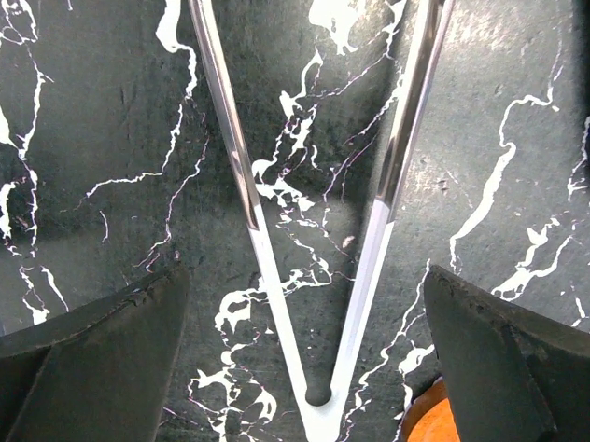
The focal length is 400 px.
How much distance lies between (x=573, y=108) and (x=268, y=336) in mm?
174

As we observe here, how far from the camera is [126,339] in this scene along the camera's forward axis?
100 mm

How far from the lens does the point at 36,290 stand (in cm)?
18.9

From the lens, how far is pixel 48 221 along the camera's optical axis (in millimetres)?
172

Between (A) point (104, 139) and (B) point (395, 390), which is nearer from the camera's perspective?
(A) point (104, 139)

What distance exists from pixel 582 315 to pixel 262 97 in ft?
0.692

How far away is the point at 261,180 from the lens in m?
0.168

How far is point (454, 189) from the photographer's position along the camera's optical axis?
175 mm

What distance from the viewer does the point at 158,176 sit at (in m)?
0.165

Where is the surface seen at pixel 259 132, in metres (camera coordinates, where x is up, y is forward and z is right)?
(0.034, 0.159, -0.014)

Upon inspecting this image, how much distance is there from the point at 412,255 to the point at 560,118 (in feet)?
0.281

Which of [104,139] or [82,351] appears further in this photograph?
[104,139]

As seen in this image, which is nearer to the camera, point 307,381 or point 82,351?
point 82,351

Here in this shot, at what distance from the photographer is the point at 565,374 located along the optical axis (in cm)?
6.5

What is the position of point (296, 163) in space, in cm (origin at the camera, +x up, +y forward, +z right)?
(2.3, 16.6, 0.1)

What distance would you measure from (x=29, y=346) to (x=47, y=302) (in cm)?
13.8

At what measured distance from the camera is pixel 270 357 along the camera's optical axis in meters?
0.218

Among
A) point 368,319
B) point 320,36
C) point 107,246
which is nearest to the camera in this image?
point 320,36

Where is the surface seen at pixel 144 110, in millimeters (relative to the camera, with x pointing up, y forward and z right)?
(41, 152, -56)

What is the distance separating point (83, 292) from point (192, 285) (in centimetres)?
5.0

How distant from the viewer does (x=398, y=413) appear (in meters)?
0.248

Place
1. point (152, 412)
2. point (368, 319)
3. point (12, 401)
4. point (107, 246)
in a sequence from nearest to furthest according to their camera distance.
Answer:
point (12, 401) → point (152, 412) → point (107, 246) → point (368, 319)

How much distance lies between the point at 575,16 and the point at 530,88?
0.091ft
